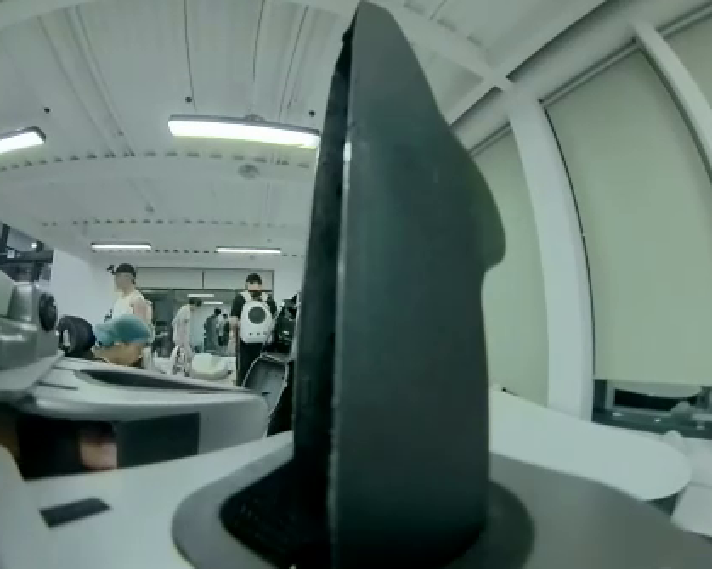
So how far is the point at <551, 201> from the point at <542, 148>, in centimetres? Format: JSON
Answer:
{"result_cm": 36.1}
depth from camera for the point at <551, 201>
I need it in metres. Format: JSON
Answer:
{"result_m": 1.263}
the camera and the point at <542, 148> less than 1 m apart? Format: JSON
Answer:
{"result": false}
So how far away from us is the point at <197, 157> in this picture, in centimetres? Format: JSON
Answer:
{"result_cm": 233.3}
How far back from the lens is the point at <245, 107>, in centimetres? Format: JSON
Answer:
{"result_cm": 182.0}
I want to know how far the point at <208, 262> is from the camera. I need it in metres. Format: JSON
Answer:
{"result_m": 4.288}
